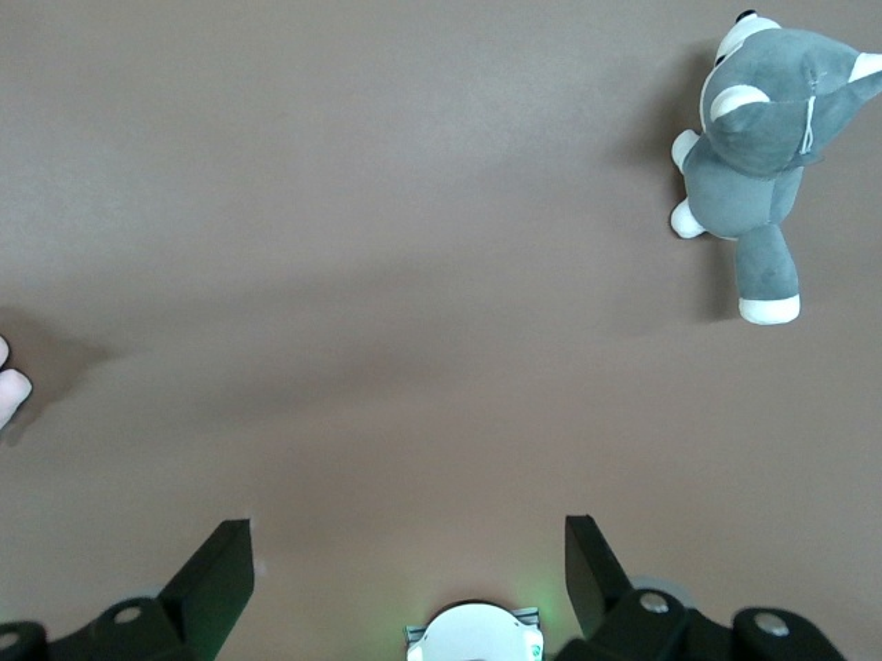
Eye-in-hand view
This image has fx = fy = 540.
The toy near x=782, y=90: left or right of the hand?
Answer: right
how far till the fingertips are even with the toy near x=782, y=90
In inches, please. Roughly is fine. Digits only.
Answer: 11
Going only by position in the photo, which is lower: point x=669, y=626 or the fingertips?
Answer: point x=669, y=626
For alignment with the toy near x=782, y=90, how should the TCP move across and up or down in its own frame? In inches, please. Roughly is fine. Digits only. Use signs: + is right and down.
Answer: 11, -9
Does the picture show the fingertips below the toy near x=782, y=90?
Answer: yes
